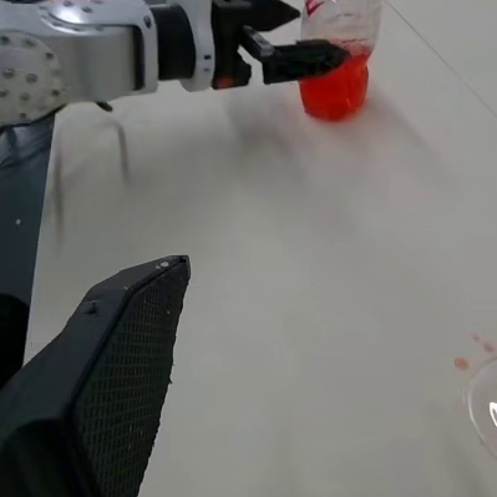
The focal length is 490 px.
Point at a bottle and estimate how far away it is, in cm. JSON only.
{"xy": [341, 14], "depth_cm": 37.9}
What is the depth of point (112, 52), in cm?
30.3
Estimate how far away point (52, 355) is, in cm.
6.4
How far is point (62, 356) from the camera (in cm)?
6.4
